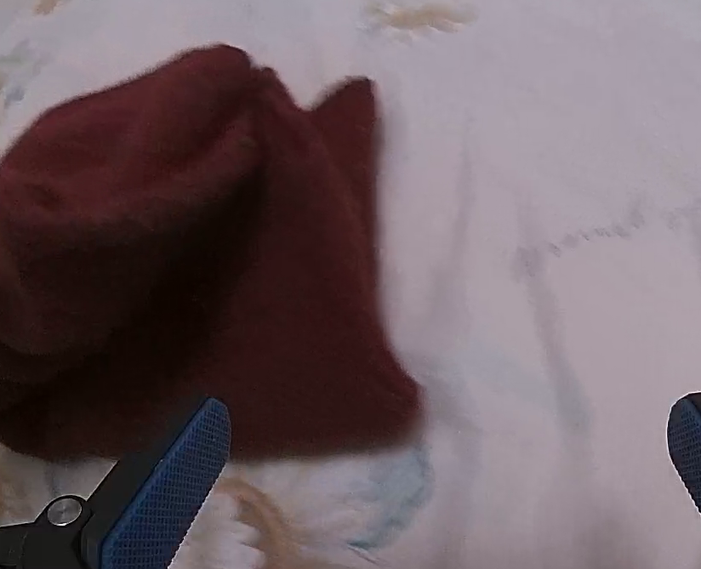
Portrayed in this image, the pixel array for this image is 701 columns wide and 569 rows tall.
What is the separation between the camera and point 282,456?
0.756 feet

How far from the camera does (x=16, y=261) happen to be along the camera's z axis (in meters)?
0.215

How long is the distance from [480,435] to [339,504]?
0.223ft

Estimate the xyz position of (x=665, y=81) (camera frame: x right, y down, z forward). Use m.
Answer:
(0.190, -0.125, 0.264)

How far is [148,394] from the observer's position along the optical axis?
248mm

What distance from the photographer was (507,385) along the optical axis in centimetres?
21.6

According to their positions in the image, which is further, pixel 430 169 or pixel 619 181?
pixel 430 169

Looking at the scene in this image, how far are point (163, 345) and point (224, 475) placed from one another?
0.069 meters

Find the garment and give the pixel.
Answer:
(164,257)

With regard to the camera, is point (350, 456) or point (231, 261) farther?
point (231, 261)

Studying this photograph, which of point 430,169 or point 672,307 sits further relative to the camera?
point 430,169

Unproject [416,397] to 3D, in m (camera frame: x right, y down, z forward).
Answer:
(0.027, 0.048, 0.218)

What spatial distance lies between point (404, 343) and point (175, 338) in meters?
0.113

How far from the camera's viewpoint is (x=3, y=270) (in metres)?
0.213

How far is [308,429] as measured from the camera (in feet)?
0.735

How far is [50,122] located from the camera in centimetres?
29.7

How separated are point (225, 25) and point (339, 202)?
0.263m

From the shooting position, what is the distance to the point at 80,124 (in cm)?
28.3
